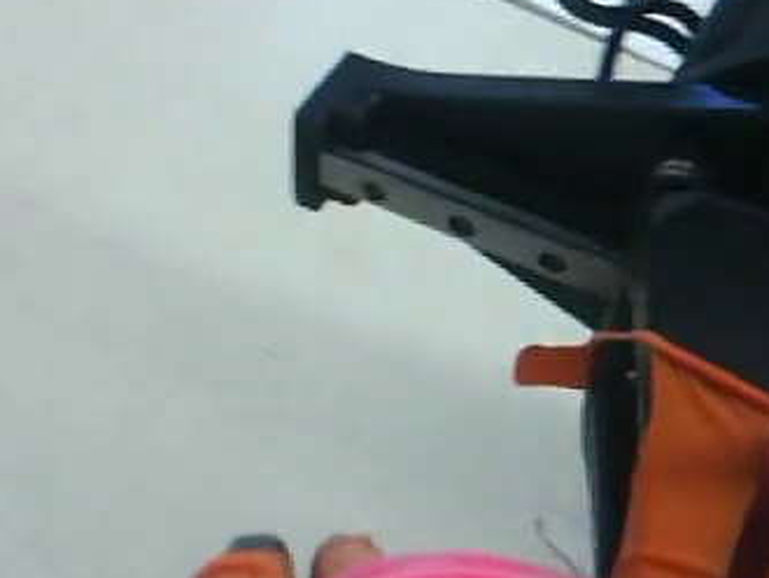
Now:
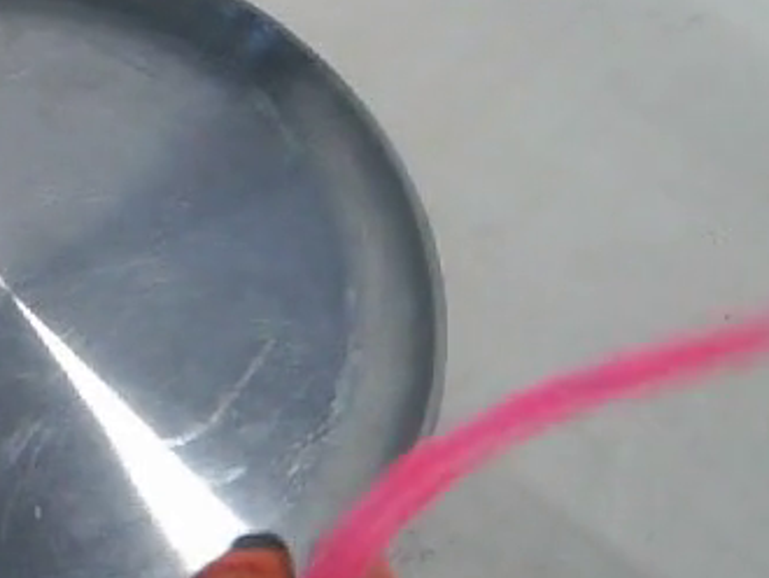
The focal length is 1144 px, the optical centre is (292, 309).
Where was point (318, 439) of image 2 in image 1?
out of view
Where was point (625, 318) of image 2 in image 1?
[63, 513]
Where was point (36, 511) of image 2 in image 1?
out of view
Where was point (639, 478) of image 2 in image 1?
out of view
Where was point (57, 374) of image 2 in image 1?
out of view
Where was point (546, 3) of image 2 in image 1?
out of view
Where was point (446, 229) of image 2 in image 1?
out of view
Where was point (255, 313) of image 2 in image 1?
out of view
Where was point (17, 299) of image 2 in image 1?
out of view
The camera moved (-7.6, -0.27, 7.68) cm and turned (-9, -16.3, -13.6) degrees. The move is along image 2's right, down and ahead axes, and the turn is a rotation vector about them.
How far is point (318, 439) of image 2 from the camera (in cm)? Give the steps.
Match in image 1: out of view, so can't triangulate
Depth ≈ 32.5 cm
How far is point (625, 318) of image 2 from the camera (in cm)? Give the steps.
Match in image 1: (63, 513)
Lens distortion: small
With the camera's turn undone = (63, 513) rotated by (9, 16.3, 13.6) degrees = (371, 310)
Parallax in x = 371 - 625 = -254 px
Pixels from centre = 371 - 292 = 79 px
Depth = (focal length * move right - pixels from centre * move ahead) / parallax = (1144 * (-7.6) - 79 * 7.68) / (-254) = (-8694.4 - 606.72) / (-254) = -9301.12 / (-254) = 36.6 cm
